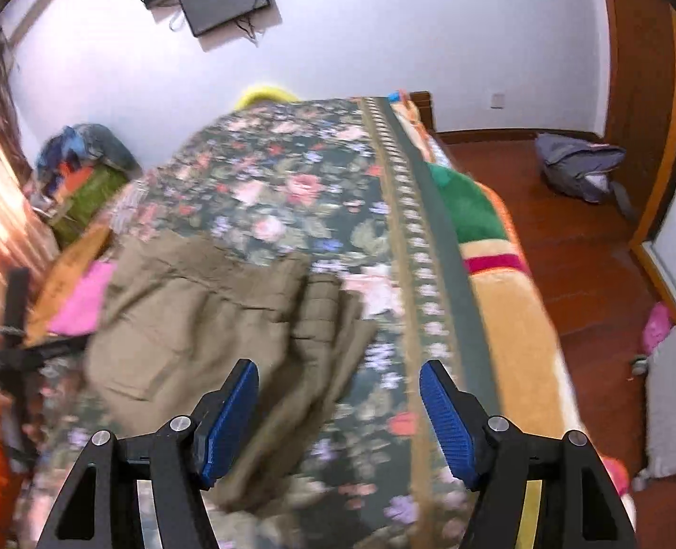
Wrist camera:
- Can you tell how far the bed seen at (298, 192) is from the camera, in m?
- That's 0.348m.
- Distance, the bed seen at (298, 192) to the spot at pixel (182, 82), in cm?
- Roughly 144.1cm.
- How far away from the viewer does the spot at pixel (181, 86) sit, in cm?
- Roughly 115.6cm from the viewpoint.
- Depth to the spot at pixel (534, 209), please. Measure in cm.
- The depth is 99.9cm.
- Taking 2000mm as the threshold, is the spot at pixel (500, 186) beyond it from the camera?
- No
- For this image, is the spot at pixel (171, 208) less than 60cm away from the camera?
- Yes
